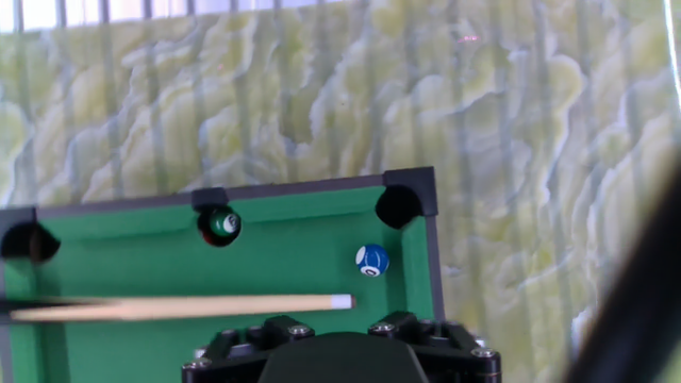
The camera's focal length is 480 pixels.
1. 0.01 m of clearance, enough for the pool ball near (371, 261)? Write 1 for yes and 0 for no.
0
